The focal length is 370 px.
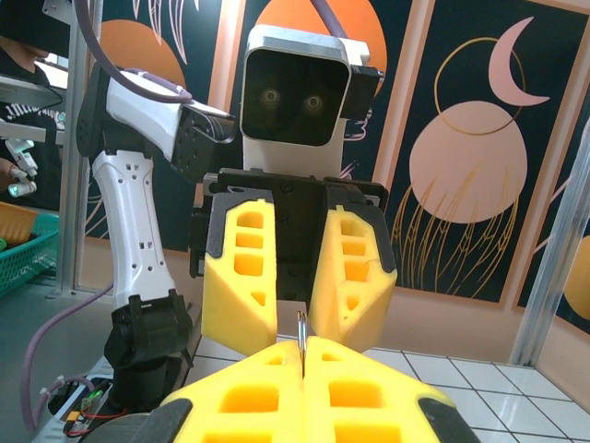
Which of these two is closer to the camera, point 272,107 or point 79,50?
point 272,107

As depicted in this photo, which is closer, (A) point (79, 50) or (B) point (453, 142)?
(A) point (79, 50)

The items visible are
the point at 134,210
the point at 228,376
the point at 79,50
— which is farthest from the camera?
the point at 79,50

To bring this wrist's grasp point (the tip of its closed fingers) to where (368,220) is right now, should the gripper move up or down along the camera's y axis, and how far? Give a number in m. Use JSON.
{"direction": "up", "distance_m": 0.037}

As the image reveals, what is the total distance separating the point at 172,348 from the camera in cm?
43.5

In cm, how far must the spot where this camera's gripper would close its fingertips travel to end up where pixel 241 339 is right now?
3.4

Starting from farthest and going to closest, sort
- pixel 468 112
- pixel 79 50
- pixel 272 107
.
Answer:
1. pixel 468 112
2. pixel 79 50
3. pixel 272 107

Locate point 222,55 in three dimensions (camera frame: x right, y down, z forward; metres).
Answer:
(-0.137, -0.323, 0.691)

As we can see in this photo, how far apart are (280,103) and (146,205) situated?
1.154 ft

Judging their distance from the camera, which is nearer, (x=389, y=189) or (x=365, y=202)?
(x=365, y=202)

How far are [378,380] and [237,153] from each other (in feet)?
0.786

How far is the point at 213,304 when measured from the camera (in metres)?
0.127

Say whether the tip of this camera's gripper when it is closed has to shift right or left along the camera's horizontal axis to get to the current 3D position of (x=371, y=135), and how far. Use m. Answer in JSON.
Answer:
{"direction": "right", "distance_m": 0.152}

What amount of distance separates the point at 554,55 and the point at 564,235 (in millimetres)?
368

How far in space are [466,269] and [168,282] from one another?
0.640m

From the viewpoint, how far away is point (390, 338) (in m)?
0.813

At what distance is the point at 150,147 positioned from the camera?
1.557ft

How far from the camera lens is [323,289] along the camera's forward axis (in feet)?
0.489

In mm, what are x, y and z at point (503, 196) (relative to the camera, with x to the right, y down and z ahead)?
(446, -62, 772)

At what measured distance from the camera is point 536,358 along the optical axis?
816 mm

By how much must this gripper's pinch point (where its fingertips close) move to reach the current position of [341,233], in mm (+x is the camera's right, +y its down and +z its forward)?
(18, -31, 66)

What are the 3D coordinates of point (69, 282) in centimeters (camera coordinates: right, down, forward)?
(-46.0, 11.7, 73.8)

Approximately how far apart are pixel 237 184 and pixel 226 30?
2.030 feet

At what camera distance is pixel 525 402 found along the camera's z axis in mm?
637

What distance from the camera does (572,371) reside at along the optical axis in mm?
729

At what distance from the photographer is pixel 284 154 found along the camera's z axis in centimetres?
18.8

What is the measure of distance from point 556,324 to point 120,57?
1051 mm
